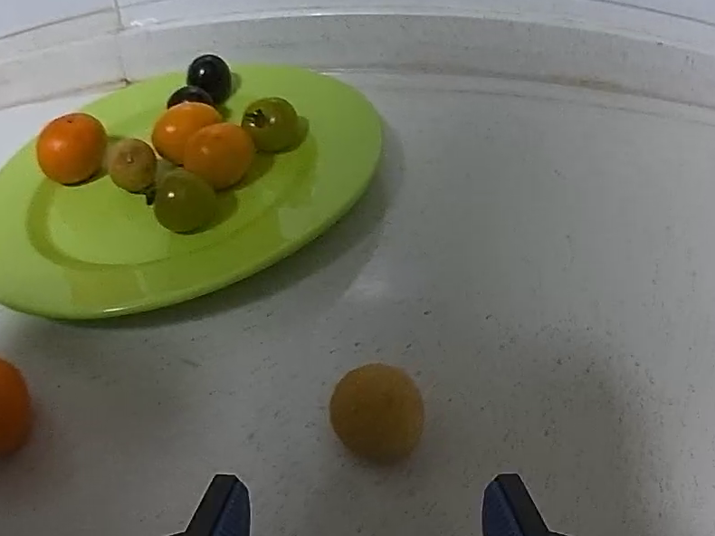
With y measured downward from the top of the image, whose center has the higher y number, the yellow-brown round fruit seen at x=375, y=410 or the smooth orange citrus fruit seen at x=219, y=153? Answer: The yellow-brown round fruit.
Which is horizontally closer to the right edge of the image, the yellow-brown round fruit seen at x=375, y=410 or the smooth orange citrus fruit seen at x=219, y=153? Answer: The yellow-brown round fruit.
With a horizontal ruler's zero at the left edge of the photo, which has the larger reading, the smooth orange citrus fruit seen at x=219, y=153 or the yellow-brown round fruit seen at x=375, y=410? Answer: The yellow-brown round fruit.
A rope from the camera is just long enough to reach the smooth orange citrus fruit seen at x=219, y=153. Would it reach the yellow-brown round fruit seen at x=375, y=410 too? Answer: Yes.
